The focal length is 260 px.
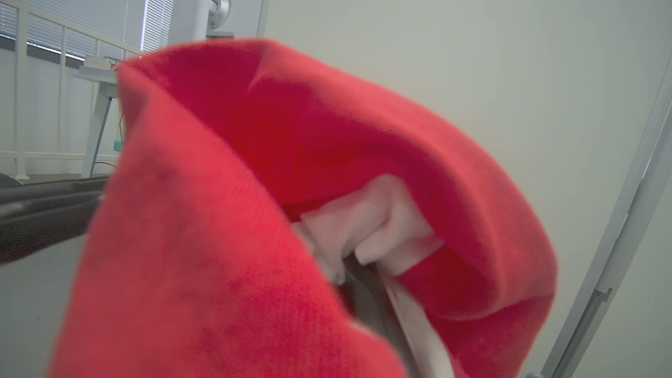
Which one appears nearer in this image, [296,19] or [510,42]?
[510,42]

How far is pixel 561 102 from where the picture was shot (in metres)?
0.520

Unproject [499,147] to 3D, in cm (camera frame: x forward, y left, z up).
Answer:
(57.3, -36.8, 9.1)

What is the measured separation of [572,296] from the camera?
56.7cm

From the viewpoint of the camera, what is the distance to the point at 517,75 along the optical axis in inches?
21.03

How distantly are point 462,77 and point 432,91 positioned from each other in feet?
0.220

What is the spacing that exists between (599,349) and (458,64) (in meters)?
0.730

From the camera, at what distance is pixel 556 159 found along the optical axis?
1.788 ft

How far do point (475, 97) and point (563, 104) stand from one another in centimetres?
17.1

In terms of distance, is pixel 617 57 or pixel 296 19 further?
pixel 296 19

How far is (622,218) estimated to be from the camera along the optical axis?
0.526 m

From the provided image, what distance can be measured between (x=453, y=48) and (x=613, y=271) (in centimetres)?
60.4

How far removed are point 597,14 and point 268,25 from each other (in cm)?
73.0

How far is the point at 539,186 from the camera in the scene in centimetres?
56.3

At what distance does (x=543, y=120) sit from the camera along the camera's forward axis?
53.8 cm

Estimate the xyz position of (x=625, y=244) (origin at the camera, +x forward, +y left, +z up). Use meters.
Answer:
(0.529, -0.629, -0.122)

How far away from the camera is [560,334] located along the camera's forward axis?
581 mm

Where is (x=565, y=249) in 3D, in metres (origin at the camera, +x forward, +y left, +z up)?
(0.562, -0.516, -0.137)

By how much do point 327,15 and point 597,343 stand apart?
1.005 metres

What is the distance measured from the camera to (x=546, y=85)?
522 mm
